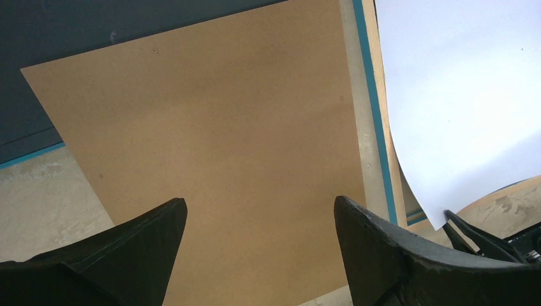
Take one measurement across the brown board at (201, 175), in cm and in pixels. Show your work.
Actual size ≈ 30.0 cm
Edges: (101, 201), (356, 136)
Size in pixels = √((356 − 101)² + (201 − 136)²) = 263 px
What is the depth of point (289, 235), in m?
0.369
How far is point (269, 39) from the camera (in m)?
0.280
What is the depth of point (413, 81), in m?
0.371
